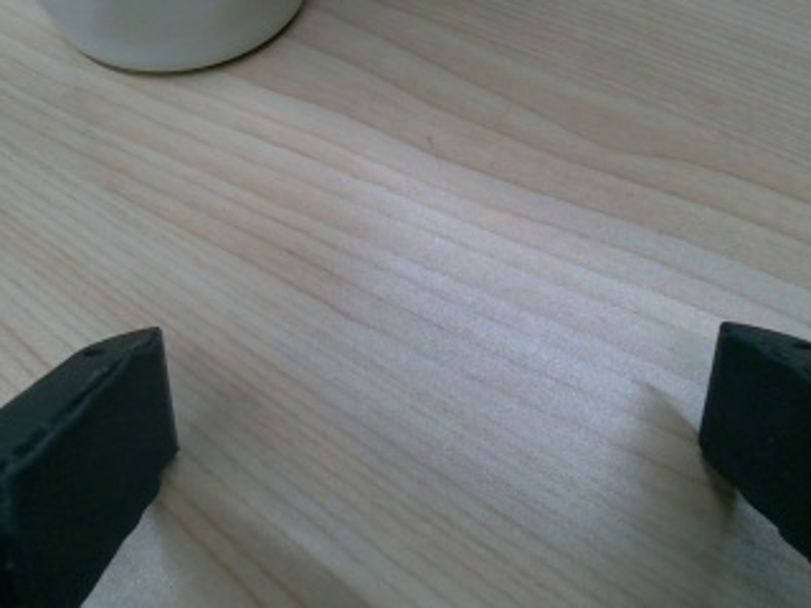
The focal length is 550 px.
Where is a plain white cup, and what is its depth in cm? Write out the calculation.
Pixel: (138, 34)
Edges: (64, 35), (272, 35)
Size in the image = 272 - 64 = 208 px
Actual size ~ 4.9 cm
Distance from the camera = focal length * actual size / size in the image = 550 * 4.9 / 208 = 13.0 cm
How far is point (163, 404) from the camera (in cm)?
7.8
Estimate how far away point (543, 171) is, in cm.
12.4
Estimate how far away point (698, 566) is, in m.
0.09
